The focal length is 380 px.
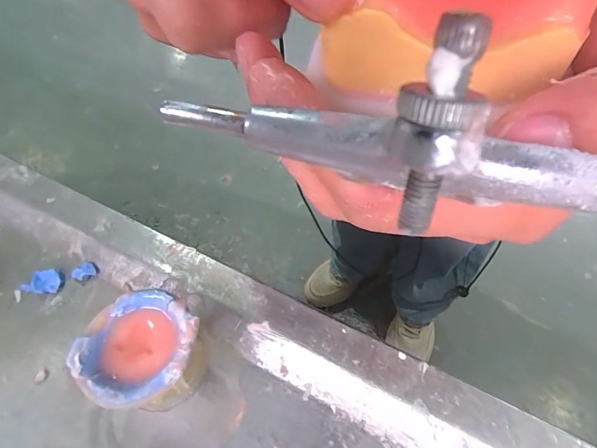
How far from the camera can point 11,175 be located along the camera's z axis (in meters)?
0.248

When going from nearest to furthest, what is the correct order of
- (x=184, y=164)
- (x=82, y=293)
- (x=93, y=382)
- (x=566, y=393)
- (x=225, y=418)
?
(x=93, y=382) → (x=225, y=418) → (x=82, y=293) → (x=566, y=393) → (x=184, y=164)

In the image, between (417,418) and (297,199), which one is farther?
(297,199)

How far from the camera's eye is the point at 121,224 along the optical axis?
22.0 cm

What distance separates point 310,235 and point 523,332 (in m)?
0.598

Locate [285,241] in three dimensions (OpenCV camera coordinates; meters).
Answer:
(-0.033, 0.049, 1.085)

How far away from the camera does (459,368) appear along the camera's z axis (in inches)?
35.99

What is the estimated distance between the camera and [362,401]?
0.167 metres

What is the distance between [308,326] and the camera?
0.183 metres

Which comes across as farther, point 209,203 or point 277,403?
point 209,203

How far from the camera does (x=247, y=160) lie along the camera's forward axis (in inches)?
48.69

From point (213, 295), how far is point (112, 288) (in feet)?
0.185

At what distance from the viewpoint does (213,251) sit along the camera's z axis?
1.093 metres

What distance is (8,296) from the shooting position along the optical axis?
212 mm

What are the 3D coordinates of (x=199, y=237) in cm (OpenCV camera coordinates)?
(-28.3, 3.7, 111.8)

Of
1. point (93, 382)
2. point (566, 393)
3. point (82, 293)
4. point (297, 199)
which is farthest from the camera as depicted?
point (297, 199)

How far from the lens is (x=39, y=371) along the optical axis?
18.7cm

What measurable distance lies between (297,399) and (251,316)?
43mm

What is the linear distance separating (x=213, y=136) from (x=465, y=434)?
128.1 centimetres

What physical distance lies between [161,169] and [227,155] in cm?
21.1

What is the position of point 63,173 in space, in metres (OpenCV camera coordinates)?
(-0.770, -0.166, 1.310)

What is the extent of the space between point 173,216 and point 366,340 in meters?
1.058

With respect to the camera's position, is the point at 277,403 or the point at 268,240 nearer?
the point at 277,403
